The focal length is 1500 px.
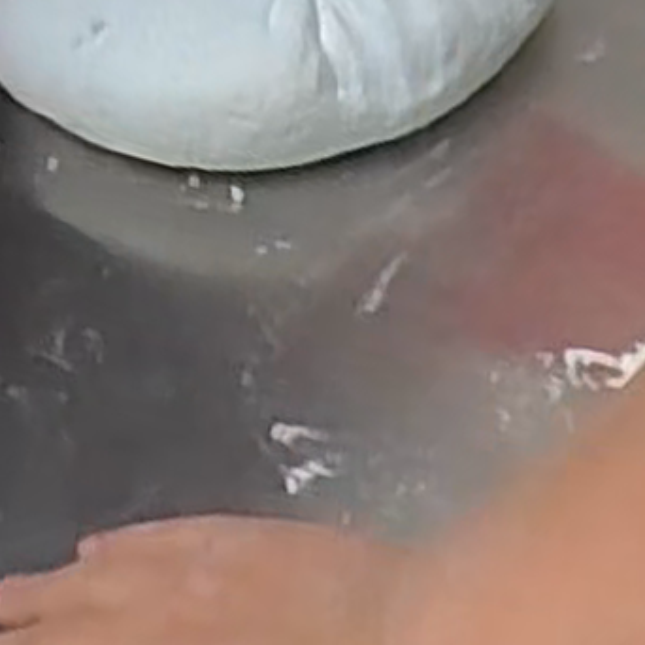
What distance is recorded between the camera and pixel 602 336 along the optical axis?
1.706 ft

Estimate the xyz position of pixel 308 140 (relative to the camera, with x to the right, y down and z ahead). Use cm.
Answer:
(-0.5, -6.7, 55.5)

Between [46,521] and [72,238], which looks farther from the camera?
[72,238]

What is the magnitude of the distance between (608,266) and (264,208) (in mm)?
131

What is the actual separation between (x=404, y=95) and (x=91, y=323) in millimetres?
141

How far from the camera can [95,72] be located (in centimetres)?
55.8

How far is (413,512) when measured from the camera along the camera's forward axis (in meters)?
0.477

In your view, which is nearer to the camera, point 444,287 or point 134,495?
point 134,495

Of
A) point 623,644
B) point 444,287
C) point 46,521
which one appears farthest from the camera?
point 444,287

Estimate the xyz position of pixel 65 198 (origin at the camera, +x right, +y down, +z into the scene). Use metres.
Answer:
(-0.098, -0.047, 0.591)

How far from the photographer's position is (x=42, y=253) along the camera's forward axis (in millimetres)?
566

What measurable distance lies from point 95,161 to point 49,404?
117mm

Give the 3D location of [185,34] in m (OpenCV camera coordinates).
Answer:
(-0.048, -0.103, 0.547)

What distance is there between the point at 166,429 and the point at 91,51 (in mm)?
148

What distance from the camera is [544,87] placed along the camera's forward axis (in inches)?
23.89

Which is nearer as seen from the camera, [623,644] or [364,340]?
[623,644]

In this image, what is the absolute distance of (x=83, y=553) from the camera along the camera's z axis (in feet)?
1.434

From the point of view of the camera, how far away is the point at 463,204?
57.4 centimetres

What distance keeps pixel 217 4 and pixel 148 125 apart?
0.165 feet

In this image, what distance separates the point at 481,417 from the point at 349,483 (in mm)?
49

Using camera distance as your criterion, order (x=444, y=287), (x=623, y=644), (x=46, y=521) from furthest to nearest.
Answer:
1. (x=444, y=287)
2. (x=46, y=521)
3. (x=623, y=644)

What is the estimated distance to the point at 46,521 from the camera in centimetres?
48.4

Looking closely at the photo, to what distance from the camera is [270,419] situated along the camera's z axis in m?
0.502
